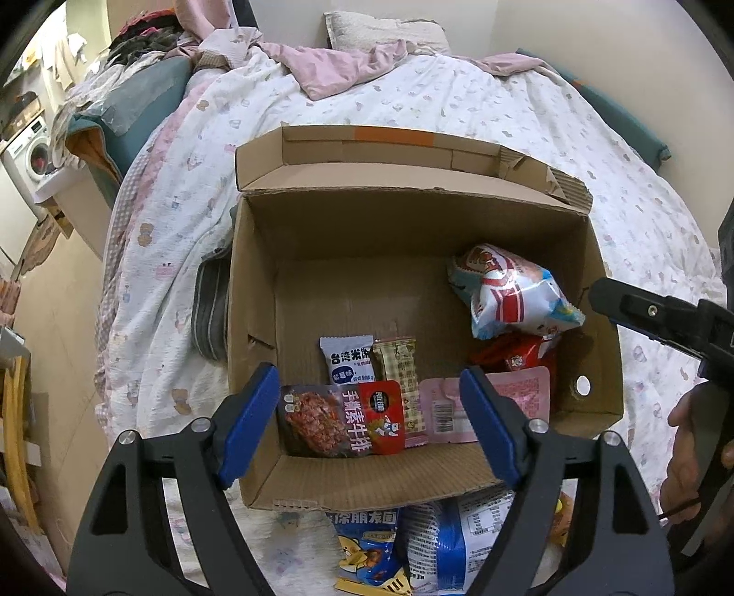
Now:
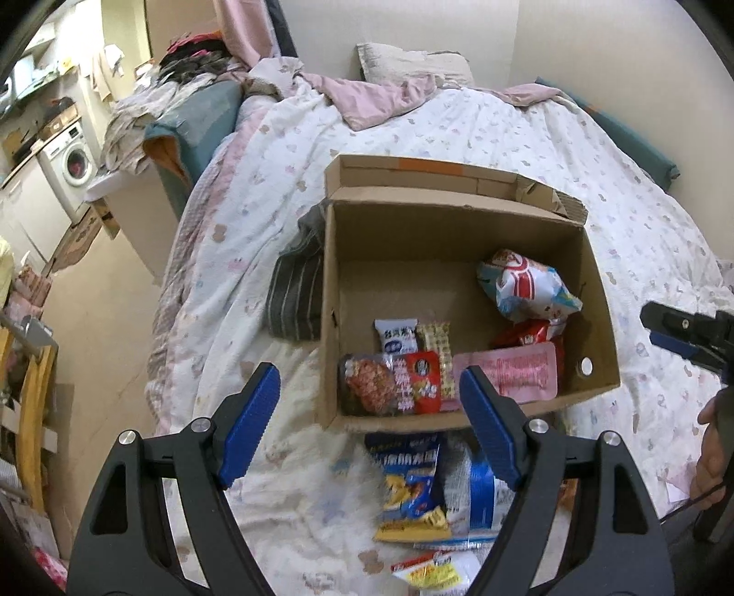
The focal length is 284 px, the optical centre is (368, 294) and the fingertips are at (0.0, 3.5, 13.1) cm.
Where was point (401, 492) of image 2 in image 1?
[356, 555]
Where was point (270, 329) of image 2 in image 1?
[199, 351]
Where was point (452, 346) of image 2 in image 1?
[419, 369]
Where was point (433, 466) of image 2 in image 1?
[393, 531]
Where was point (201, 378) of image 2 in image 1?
[138, 408]
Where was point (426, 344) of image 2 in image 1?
[385, 369]
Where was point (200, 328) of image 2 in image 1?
[131, 350]
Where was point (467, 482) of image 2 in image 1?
[433, 549]
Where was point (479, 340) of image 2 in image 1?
[453, 360]
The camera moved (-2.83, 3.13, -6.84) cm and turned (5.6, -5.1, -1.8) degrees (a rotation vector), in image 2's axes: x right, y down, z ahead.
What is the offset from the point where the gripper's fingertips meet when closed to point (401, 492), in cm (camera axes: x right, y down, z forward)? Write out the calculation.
In image 1: (356, 555)
Lens distortion: too large to triangulate
Depth ≈ 17.7 cm
Right of the camera ≈ 2.5 cm
Down from the camera ≈ 15.2 cm
Offset = (right, down, depth) − fingertips = (2.5, 15.2, 17.7) − (0.0, 3.5, 13.1) = (2.5, 11.7, 4.6) cm
If I closed now, would that point be between the fingertips? no
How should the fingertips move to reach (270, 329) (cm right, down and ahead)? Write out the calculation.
In image 1: (199, 351)
Lens distortion: too large to triangulate
Depth ≈ 30.0 cm
Right of the camera ≈ -10.9 cm
Down from the camera ≈ 3.9 cm
Offset = (right, down, depth) − fingertips = (-10.9, 3.9, 30.0) − (0.0, 3.5, 13.1) = (-10.9, 0.4, 16.9) cm
If I closed now, would that point be between the fingertips? no
